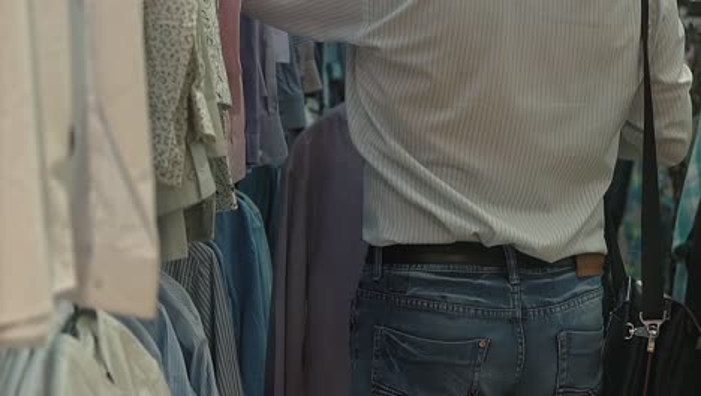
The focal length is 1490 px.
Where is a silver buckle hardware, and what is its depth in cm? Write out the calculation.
Pixel: (647, 330)
Edges: (625, 338), (668, 318)
Size in pixels = √((668 - 625)² + (338 - 318)²) = 47 px
True size ≈ 7.4 cm
Depth = focal length · true size / size in pixels = 1490 · 7.4 / 47 = 234.6 cm
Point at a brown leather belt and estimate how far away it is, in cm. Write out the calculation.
Pixel: (477, 257)
Edges: (369, 251), (602, 263)
Size in pixels = √((602 - 369)² + (263 - 251)²) = 233 px
True size ≈ 35.0 cm
Depth = focal length · true size / size in pixels = 1490 · 35.0 / 233 = 223.8 cm
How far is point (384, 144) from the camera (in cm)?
224.8
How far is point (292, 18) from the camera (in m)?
2.226
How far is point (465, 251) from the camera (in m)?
2.223
